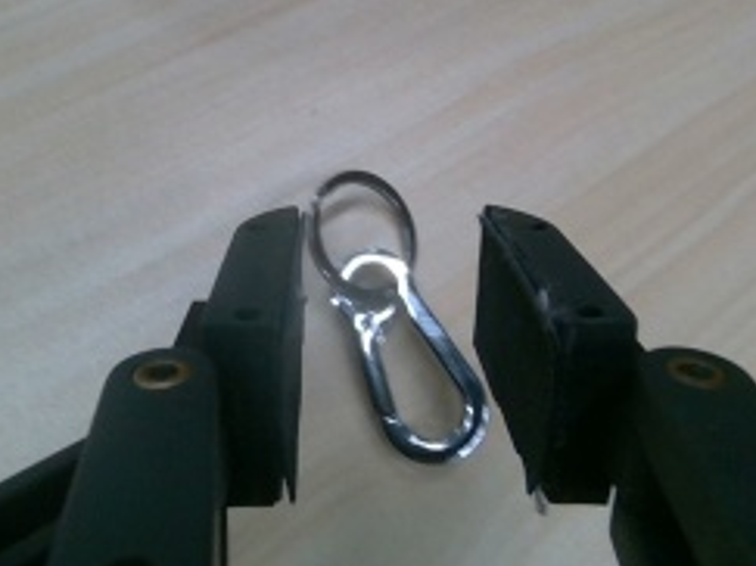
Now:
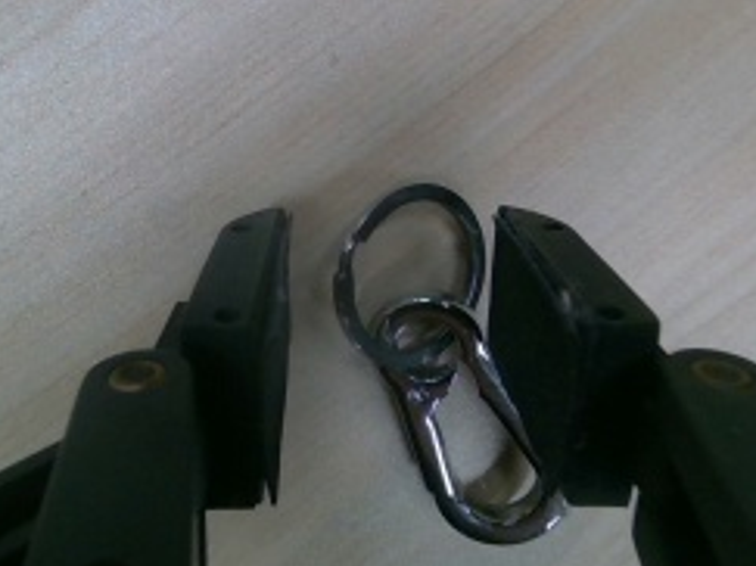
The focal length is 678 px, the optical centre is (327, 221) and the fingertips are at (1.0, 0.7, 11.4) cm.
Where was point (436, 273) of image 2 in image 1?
[373, 230]
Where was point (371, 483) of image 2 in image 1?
[327, 415]
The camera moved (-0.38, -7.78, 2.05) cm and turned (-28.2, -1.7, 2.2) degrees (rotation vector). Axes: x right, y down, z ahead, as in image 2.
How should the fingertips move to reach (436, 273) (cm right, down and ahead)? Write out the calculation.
Same point in image 1: (373, 230)
Lens distortion: small
Corrected for the turn = (373, 230) rotated by (28.2, 1.7, -2.2) degrees = (394, -134)
Shift in y = -134 - 273 = -407 px
Pixels from centre = -134 - 221 = -355 px
Depth = (focal length * move down - pixels from centre * move ahead) / shift = (678 * (-7.78) - (-355) * 2.05) / (-407) = (-5274.84 - (-727.75)) / (-407) = -4547.09 / (-407) = 11.2 cm
Right of the camera = (x - centre x) * depth / focal length = (436 - 327) * 11.2 / 678 = 1.8 cm
Down from the camera = (y - centre y) * depth / focal length = (273 - 221) * 11.2 / 678 = 0.9 cm
From the fingertips = (right, down, depth) - fingertips = (1.8, 0.9, 11.2) - (1.0, 0.7, 11.4) = (0.8, 0.2, -0.2) cm
Between the fingers? yes
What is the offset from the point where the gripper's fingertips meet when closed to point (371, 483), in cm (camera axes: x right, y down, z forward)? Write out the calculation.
Same point in image 1: (327, 415)
Lens distortion: small
Corrected for the turn = (327, 415) rotated by (28.2, 1.7, -2.2) degrees = (348, 74)
Shift in y = 74 - 483 = -409 px
Pixels from centre = 74 - 221 = -147 px
Depth = (focal length * move down - pixels from centre * move ahead) / shift = (678 * (-7.78) - (-147) * 2.05) / (-409) = (-5274.84 - (-301.35)) / (-409) = -4973.49 / (-409) = 12.2 cm
Right of the camera = (x - centre x) * depth / focal length = (371 - 327) * 12.2 / 678 = 0.8 cm
Down from the camera = (y - centre y) * depth / focal length = (483 - 221) * 12.2 / 678 = 4.7 cm
From the fingertips = (right, down, depth) - fingertips = (0.8, 4.7, 12.2) - (1.0, 0.7, 11.4) = (-0.2, 4.0, 0.8) cm
Between the fingers? no
